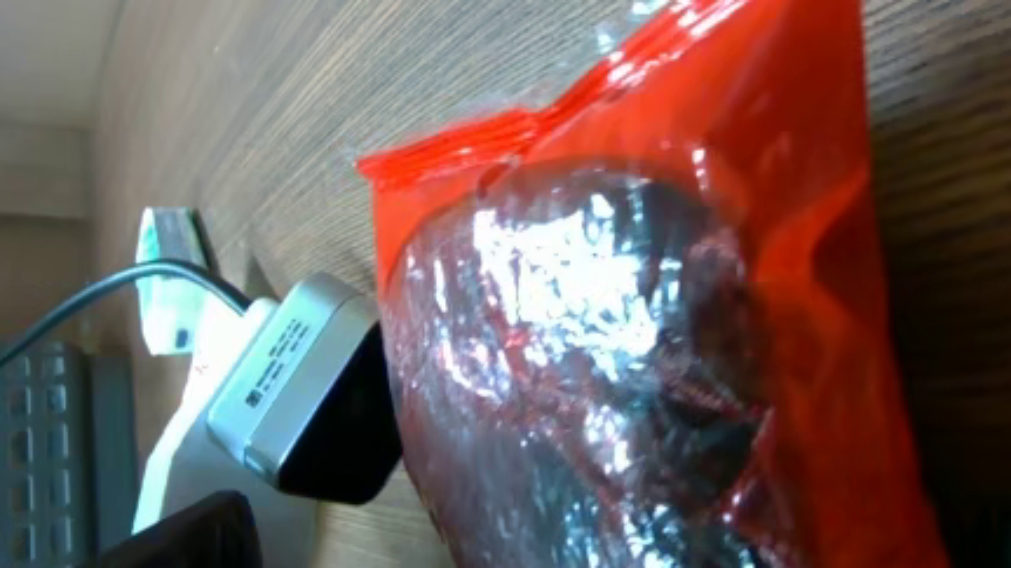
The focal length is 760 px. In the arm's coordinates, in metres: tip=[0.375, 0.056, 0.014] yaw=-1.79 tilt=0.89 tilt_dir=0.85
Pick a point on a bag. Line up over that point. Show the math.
Bag: at (634, 289)
Going straight down, the gripper lands at: (617, 531)
Offset right in the image ~ 0.010 m
Offset up in the image ~ 0.031 m
Image right, in the arm's axes = (cos(yaw), sin(yaw)) = (cos(-1.79), sin(-1.79)) = (-0.217, -0.976)
Image up, in the arm's axes = (-sin(yaw), cos(yaw)) = (0.976, -0.217)
Move = offset right * image right + offset up * image up = 0.010 * (-0.217, -0.976) + 0.031 * (0.976, -0.217) = (0.028, -0.016) m
Goal = tip + move = (0.375, 0.056) + (0.028, -0.016) = (0.403, 0.040) m
Distance to move = sqrt(0.028**2 + (-0.016)**2) = 0.032 m
Already lined up (within 0.02 m)? 0.032 >= 0.02, so no
